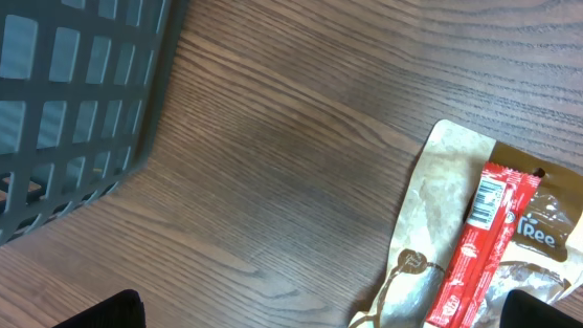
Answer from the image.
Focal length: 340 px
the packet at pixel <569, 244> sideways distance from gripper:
6.8in to the right
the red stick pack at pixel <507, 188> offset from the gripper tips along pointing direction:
4.9in
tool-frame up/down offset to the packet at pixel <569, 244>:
2.5in down
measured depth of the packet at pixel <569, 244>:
9.0in
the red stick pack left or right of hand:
right
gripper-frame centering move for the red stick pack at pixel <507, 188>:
4.8in to the right / 0.9in down
